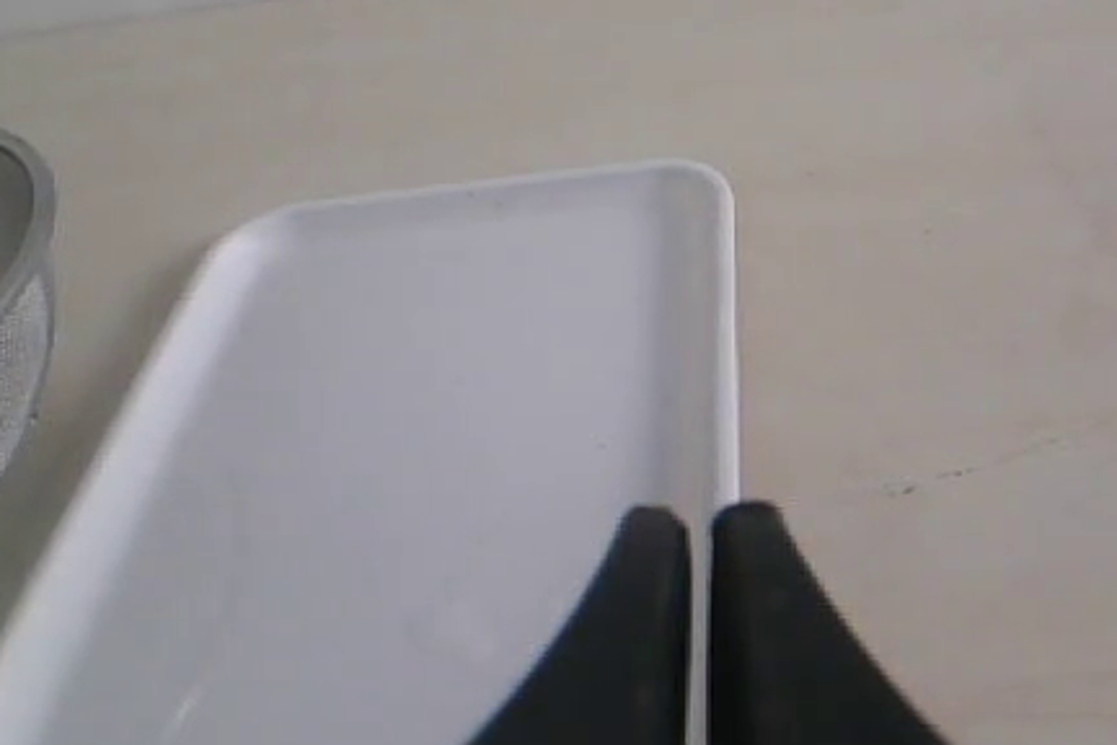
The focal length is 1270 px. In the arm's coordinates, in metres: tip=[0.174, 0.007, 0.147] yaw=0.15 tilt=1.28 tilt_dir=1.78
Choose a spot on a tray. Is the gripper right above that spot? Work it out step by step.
Tray: pixel (404, 438)
Going straight down, the gripper lands: below the image
Gap right in the image ≈ -0.123 m
Gap up in the image ≈ 0.209 m
Image right, in the arm's axes = (cos(yaw), sin(yaw)) = (cos(0.15), sin(0.15)) = (0.989, 0.149)
Image up, in the arm's axes = (-sin(yaw), cos(yaw)) = (-0.149, 0.989)
Move = gap right × image right + gap up × image up = -0.123 × (0.989, 0.149) + 0.209 × (-0.149, 0.989) = (-0.153, 0.188) m
Target = tip + move = (0.174, 0.007) + (-0.153, 0.188) = (0.021, 0.195) m
Length of the move = √((-0.153)² + 0.188²) = 0.242 m
Lined up (within 0.02 m)? 0.242 ≥ 0.02, so no
